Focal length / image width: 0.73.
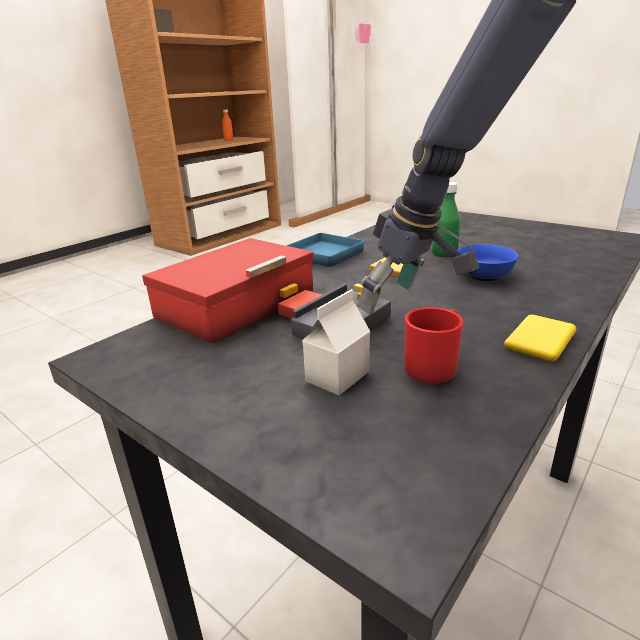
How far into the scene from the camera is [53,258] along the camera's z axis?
3.350 meters

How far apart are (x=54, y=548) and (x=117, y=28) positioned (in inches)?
119.45

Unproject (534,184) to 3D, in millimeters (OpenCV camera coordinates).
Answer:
(1693, -1070, 3746)

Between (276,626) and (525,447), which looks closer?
(525,447)

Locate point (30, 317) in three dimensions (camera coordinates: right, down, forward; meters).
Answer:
(-1.556, -0.013, 2.551)

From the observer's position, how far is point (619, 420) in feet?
5.284

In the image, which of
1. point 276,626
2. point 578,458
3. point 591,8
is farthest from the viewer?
point 591,8

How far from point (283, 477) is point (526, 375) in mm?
338

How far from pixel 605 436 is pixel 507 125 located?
2.933 m

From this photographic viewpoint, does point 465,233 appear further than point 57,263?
No

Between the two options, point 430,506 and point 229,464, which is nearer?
point 430,506

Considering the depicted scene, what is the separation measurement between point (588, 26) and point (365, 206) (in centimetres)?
212.1

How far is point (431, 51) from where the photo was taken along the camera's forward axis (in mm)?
3863

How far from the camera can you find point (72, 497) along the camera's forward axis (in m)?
1.397

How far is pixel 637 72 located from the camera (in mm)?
3104

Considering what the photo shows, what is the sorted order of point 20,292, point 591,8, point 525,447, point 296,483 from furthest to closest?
point 591,8 → point 20,292 → point 525,447 → point 296,483

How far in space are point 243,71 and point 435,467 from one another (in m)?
3.858

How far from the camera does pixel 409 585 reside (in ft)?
1.168

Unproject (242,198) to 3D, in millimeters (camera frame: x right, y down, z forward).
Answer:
(-600, -941, 3677)

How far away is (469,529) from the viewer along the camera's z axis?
0.398 metres

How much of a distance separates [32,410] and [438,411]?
176.4cm

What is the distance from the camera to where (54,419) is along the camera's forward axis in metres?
1.737

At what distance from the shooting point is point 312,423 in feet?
1.742
